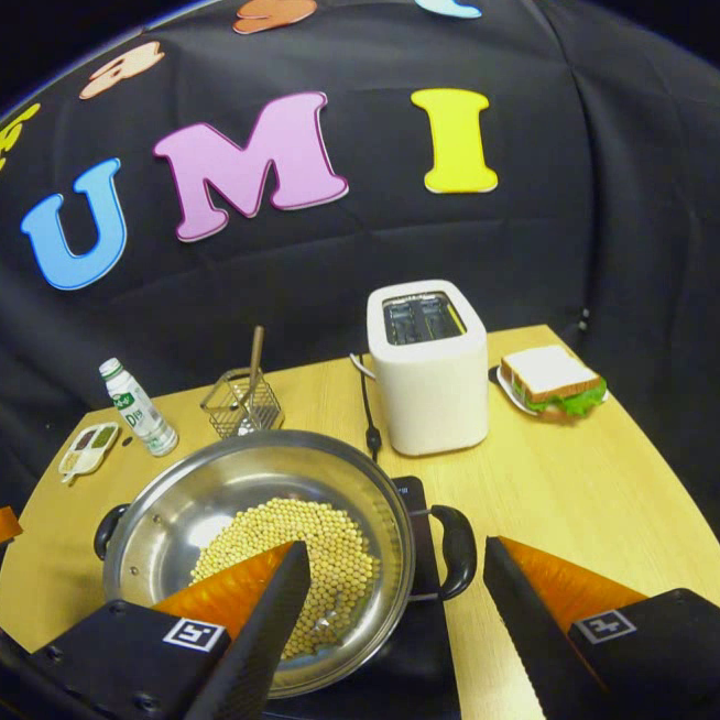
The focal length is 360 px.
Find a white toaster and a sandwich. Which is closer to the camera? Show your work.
White toaster: at (428, 369), depth ≈ 35.5 cm
Sandwich: at (552, 380), depth ≈ 43.4 cm
Depths: 35.5 < 43.4
Answer: white toaster
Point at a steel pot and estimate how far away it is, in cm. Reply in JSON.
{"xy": [170, 528], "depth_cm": 29.3}
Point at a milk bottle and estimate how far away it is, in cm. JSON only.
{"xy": [139, 407], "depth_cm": 48.1}
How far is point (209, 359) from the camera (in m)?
0.794
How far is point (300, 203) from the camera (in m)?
0.594
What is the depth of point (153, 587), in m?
0.233
